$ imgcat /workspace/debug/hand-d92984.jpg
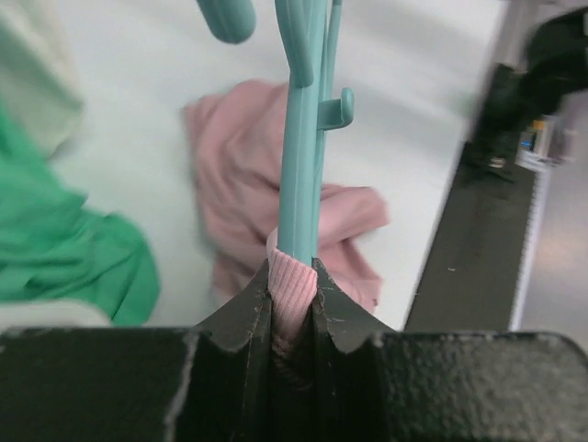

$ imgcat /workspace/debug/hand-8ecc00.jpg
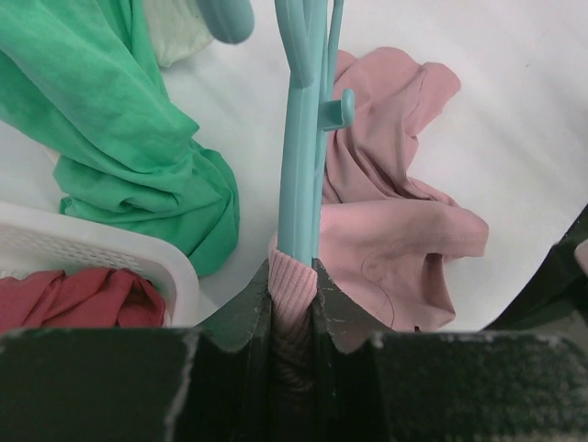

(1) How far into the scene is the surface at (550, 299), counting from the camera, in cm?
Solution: 39.5cm.
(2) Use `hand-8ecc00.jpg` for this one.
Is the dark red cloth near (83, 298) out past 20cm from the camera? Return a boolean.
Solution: True
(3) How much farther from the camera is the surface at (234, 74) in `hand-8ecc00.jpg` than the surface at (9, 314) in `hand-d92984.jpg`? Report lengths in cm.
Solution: 13.5cm.
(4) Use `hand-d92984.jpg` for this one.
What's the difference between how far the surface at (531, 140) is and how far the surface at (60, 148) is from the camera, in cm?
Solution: 12.1cm.
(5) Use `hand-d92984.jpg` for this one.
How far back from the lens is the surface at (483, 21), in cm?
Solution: 58.8cm.
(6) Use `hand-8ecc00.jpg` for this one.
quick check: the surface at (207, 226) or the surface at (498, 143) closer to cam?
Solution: The surface at (207, 226).
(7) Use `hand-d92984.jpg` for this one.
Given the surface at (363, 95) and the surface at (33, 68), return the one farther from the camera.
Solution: The surface at (363, 95).
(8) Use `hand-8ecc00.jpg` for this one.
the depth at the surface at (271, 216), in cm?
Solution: 35.7cm.
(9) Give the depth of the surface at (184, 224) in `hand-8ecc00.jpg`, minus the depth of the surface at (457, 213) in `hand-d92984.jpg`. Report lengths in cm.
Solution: -14.5cm.
